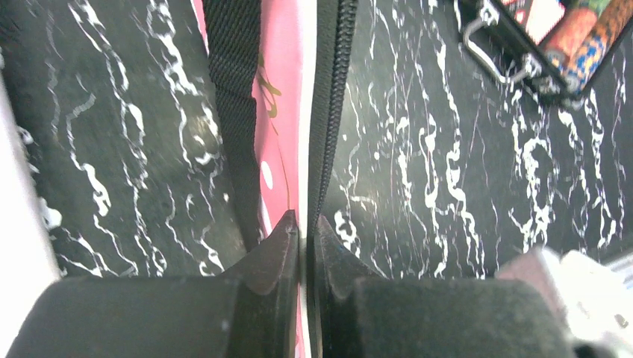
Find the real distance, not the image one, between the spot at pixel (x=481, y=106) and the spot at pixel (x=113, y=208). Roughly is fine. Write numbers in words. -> Forty-seven centimetres.
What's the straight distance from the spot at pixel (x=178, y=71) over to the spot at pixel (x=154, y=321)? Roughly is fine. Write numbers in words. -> Thirty-five centimetres.
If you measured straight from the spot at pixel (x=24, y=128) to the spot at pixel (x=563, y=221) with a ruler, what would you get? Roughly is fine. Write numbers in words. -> Seventy-two centimetres.
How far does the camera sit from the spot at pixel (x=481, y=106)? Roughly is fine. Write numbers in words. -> Forty-four centimetres.
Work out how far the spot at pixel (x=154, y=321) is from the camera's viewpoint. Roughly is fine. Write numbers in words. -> Three centimetres.
